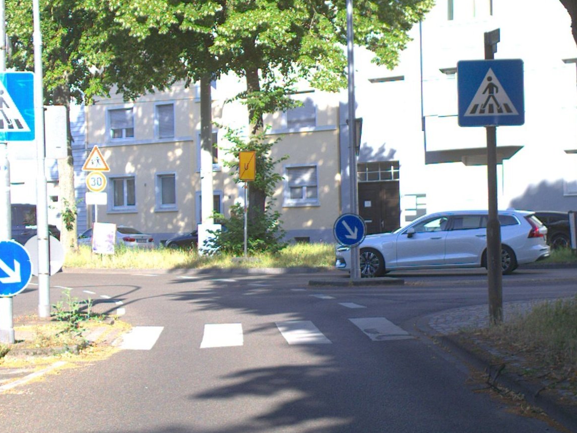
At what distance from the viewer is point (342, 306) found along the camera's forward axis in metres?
26.0

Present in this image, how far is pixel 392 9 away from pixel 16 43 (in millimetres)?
12793

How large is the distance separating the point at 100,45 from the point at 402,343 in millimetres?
30722

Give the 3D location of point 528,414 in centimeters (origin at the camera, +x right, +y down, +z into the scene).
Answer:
(177, 145, 1267)

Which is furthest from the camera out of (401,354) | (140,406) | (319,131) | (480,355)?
(319,131)

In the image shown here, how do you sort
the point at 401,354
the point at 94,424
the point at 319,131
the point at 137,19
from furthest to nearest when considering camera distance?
1. the point at 319,131
2. the point at 137,19
3. the point at 401,354
4. the point at 94,424

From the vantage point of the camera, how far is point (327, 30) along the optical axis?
147 feet

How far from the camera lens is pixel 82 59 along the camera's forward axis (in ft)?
160

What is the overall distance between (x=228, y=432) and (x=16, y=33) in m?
40.4

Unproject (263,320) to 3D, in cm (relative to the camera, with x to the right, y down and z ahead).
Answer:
(-34, 143, 2359)

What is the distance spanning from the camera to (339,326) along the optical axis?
21963 millimetres

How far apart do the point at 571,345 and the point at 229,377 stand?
3120mm

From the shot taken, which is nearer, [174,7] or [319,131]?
[174,7]

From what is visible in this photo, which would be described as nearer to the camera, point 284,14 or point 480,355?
point 480,355

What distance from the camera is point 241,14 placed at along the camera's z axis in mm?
43925

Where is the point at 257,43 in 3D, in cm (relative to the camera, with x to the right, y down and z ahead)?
(-83, -457, 4546)

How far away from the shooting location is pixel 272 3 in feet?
144

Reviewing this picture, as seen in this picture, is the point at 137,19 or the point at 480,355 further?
the point at 137,19

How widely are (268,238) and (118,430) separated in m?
33.3

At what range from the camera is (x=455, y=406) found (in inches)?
524

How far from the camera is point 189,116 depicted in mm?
71634

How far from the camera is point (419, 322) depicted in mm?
22331

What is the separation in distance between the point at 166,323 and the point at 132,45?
2448cm
